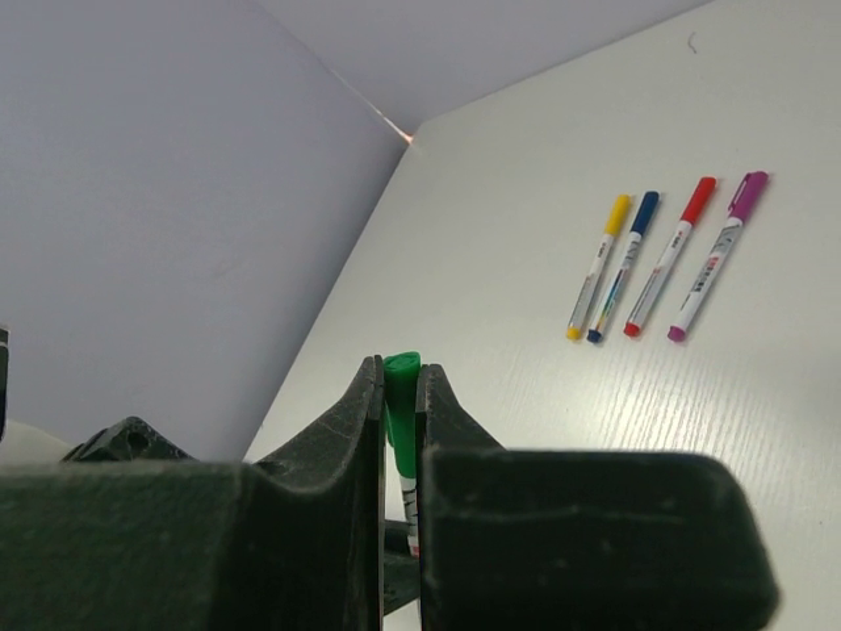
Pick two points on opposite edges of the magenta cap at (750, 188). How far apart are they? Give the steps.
Actual size ≈ 4.0 cm
Opposite edges: (735, 217), (760, 170)
Apparent size = √((760 - 735)² + (217 - 170)²) = 53 px
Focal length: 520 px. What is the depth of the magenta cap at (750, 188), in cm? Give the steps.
Depth = focal length · actual size / apparent size = 520 · 4.0 / 53 = 39.2 cm
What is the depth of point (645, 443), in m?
0.336
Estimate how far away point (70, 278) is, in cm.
63.3
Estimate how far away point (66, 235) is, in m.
0.630
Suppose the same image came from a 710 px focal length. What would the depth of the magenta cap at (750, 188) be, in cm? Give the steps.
Depth = focal length · actual size / apparent size = 710 · 4.0 / 53 = 53.6 cm
